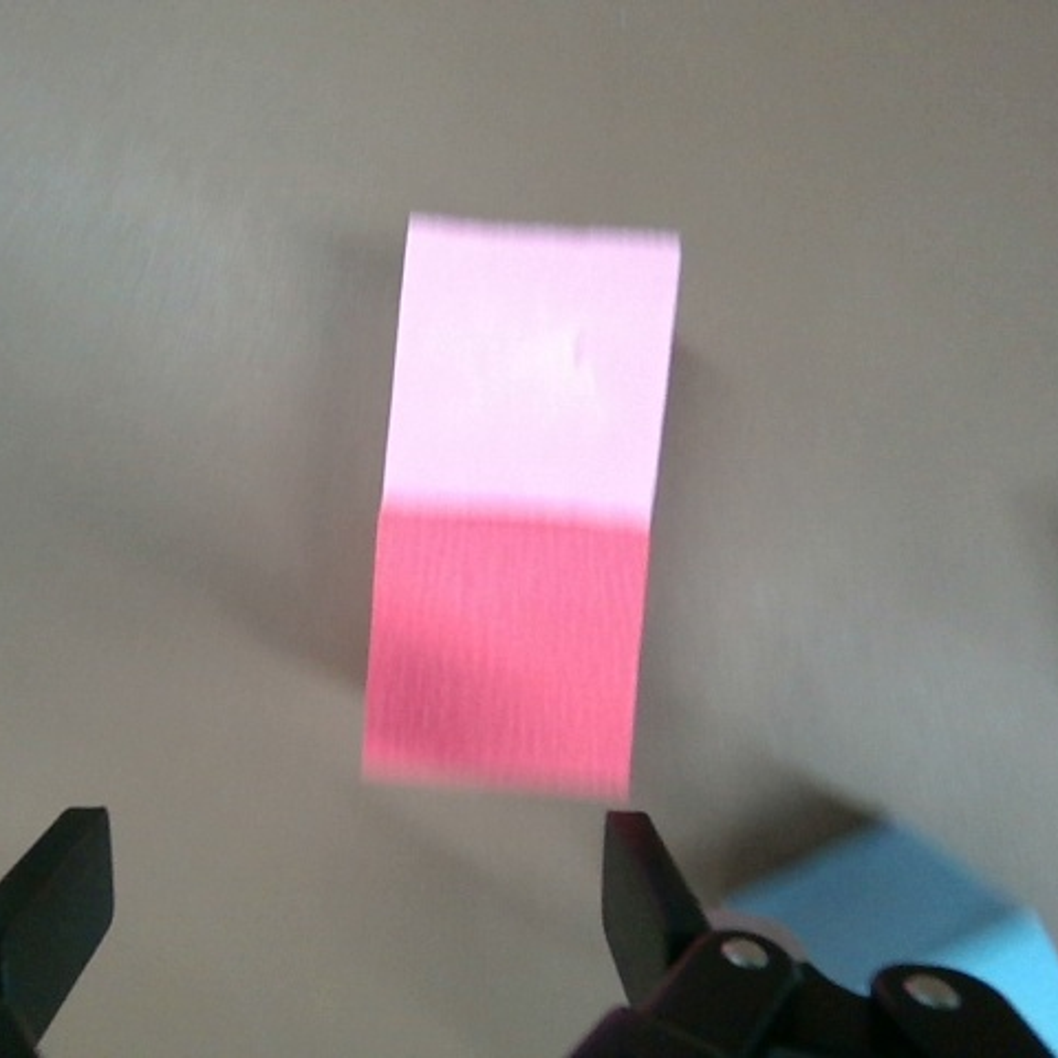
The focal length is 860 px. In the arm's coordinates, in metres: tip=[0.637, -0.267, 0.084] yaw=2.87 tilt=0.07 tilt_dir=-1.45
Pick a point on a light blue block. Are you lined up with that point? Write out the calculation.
Light blue block: pixel (876, 902)
Where the gripper would land: (383, 742)
Gap right in the picture ≈ 0.131 m
Gap up in the picture ≈ -0.038 m
Picture right, in the arm's axes = (cos(yaw), sin(yaw)) = (cos(2.87), sin(2.87)) = (-0.963, 0.268)
Picture up, in the arm's axes = (-sin(yaw), cos(yaw)) = (-0.268, -0.963)
Move = gap right · picture right + gap up · picture up = 0.131 · (-0.963, 0.268) + (-0.038) · (-0.268, -0.963) = (-0.116, 0.072) m
Goal = tip + move = (0.637, -0.267) + (-0.116, 0.072) = (0.521, -0.195) m
Distance to move = √((-0.116)² + 0.072²) = 0.137 m
Lined up (within 0.02 m)? 0.137 ≥ 0.02, so no
